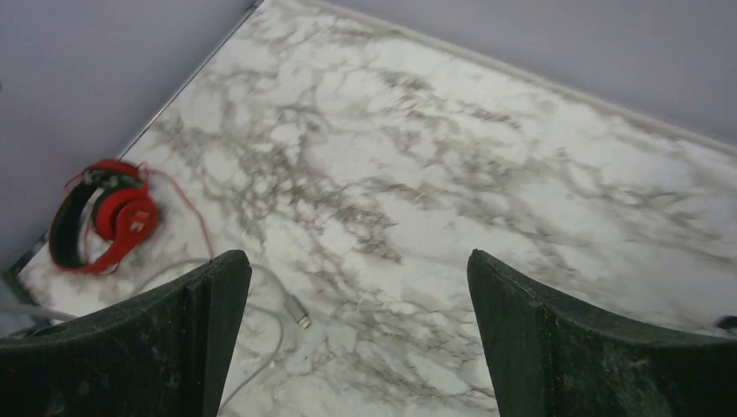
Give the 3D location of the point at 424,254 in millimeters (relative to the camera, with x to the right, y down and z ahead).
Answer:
(70, 57, 494)

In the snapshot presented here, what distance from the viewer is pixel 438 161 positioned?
541mm

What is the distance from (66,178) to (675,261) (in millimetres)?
953

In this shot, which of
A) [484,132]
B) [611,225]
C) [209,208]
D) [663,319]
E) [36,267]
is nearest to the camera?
[663,319]

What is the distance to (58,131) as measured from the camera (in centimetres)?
64.3

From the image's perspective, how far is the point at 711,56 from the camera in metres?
0.397

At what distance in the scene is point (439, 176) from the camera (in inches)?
20.89

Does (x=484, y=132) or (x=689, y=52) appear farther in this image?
(x=484, y=132)

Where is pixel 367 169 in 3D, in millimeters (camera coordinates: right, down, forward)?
(-5, -61, 562)

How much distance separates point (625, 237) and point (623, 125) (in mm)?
159

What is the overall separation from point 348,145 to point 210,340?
494 millimetres

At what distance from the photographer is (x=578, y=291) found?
1.428 ft

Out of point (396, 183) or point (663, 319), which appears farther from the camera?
point (396, 183)

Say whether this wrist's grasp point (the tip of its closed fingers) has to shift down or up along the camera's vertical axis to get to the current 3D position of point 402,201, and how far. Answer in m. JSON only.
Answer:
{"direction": "up", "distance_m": 0.033}

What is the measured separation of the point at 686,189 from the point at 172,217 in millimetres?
724

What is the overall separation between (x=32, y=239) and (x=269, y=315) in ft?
1.738

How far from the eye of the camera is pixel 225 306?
0.125m

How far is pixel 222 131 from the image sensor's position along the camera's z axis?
2.162 feet

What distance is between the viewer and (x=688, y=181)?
0.453 meters

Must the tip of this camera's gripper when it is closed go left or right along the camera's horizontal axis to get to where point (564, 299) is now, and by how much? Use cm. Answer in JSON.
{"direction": "right", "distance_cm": 5.3}

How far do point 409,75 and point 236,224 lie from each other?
36.3 centimetres

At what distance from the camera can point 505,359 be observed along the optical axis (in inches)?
4.25

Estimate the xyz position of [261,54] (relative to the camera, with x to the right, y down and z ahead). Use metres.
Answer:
(-0.207, -0.297, 0.711)

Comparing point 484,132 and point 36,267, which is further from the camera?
point 36,267

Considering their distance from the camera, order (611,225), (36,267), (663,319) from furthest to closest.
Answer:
(36,267) → (611,225) → (663,319)

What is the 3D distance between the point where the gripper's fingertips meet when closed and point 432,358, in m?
0.343

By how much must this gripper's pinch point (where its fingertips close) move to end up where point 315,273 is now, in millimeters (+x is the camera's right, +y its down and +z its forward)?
(-71, 67, 370)
